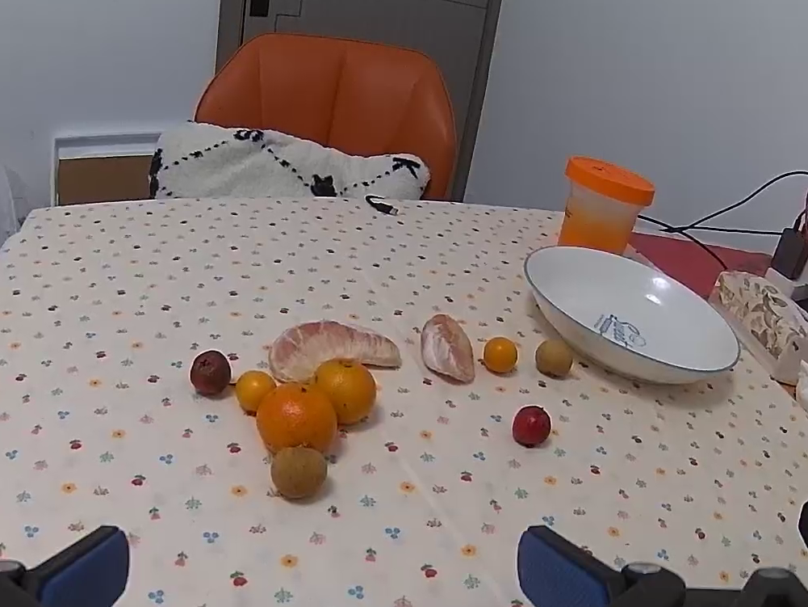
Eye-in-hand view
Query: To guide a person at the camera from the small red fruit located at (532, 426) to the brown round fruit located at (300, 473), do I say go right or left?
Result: Left.
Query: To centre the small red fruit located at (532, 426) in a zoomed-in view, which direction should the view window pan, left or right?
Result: Right.
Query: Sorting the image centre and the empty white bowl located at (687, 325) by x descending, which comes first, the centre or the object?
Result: The object.
